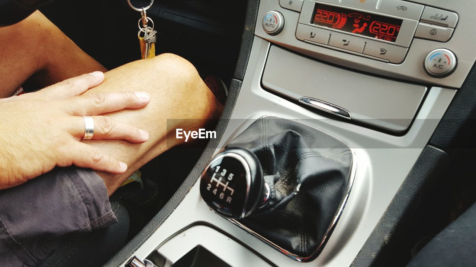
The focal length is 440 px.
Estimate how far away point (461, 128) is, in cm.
39.0
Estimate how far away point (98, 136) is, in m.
0.397
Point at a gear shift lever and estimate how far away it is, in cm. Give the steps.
Location: (234, 184)
Edge pixels: (226, 148), (243, 217)
Apparent span = √((243 - 226)² + (217 - 148)²) = 71 px
Actual span ≈ 5.2 cm
Distance from the camera = focal length × actual span / apparent span = 440 × 5.2 / 71 = 32.2 cm
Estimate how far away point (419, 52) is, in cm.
39.1
